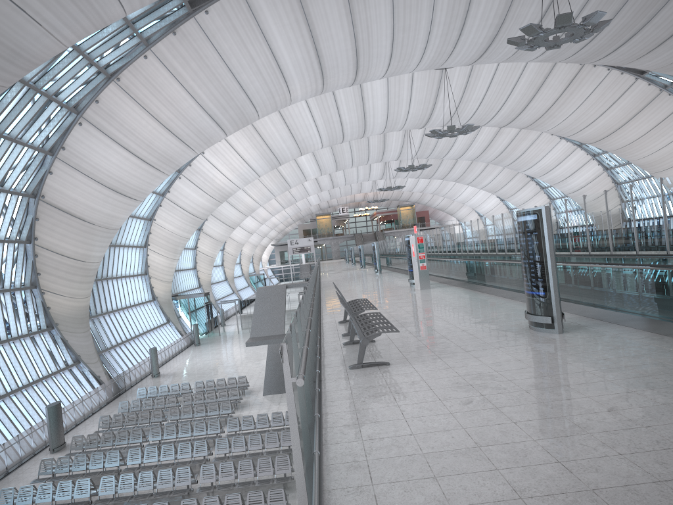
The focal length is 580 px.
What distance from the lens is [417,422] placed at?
5048 mm

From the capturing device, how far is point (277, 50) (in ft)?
91.8

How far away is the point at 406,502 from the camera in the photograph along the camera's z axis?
11.5 ft

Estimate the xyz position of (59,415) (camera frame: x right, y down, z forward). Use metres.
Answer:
(-10.94, 6.42, 23.02)

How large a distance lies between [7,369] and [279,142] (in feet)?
91.2

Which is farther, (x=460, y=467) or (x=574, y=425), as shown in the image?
(x=574, y=425)

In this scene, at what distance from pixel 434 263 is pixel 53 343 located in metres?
19.8

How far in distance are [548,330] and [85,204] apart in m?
26.3

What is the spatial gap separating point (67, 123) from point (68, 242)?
6757mm

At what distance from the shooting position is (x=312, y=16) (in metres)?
26.8

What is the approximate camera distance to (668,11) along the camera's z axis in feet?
96.4

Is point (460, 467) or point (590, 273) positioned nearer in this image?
point (460, 467)

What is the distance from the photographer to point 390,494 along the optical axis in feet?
12.0

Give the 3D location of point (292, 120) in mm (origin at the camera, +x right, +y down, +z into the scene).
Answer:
(-3445, -10233, 45261)

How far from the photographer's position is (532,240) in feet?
28.8

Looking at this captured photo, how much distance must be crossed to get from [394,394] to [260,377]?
2760 centimetres

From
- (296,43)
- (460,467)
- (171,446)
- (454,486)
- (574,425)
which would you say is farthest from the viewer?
(296,43)

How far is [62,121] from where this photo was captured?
25.8 m

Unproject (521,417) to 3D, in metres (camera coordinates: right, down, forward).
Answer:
(1.54, 1.38, 4.86)

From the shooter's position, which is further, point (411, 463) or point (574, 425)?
point (574, 425)

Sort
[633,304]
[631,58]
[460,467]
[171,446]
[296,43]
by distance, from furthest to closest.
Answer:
1. [631,58]
2. [296,43]
3. [171,446]
4. [633,304]
5. [460,467]

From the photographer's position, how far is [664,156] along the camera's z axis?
5008cm

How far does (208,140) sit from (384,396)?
28659 mm
